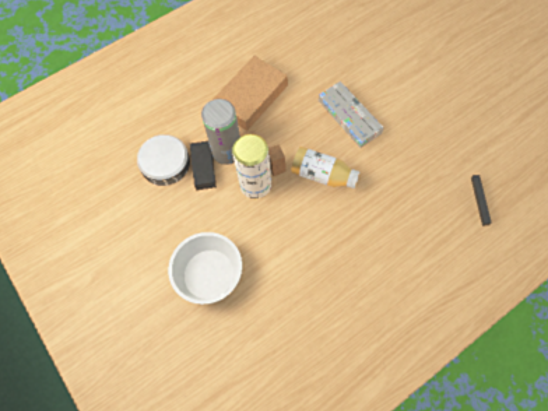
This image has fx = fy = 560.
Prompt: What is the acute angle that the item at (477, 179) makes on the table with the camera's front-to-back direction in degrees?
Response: Approx. 1°.

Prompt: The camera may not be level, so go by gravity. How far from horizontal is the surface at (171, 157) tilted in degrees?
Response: Approx. 0°.

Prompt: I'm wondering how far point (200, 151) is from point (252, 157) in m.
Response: Approx. 0.161 metres.

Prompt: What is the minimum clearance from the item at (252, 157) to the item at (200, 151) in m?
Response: Approx. 0.040 metres.

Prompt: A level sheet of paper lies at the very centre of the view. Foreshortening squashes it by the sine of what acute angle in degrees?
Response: Approx. 68°.

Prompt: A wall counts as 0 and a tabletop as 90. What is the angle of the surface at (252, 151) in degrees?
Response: Approx. 90°.

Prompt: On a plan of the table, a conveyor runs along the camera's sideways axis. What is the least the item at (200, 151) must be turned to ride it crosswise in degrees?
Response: Approx. 4°.

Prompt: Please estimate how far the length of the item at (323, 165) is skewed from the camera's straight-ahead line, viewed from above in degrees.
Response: Approx. 63°.

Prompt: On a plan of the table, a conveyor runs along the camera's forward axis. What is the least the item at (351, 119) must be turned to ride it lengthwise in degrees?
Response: Approx. 31°.

